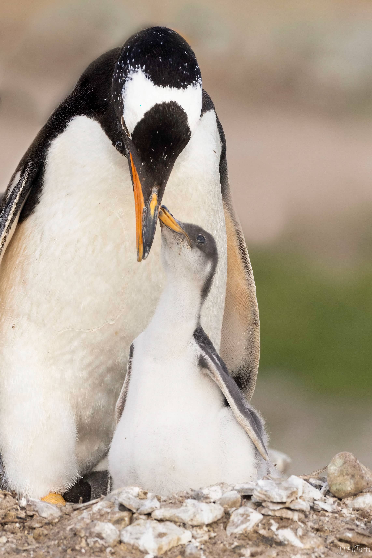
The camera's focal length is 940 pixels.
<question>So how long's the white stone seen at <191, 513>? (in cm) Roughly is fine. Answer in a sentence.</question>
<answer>The real-world length of the white stone seen at <191, 513> comes to approximately 5 cm.</answer>
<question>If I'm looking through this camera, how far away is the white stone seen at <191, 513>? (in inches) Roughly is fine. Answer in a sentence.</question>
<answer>Relative to the camera, the white stone seen at <191, 513> sits at a depth of 25 in.</answer>
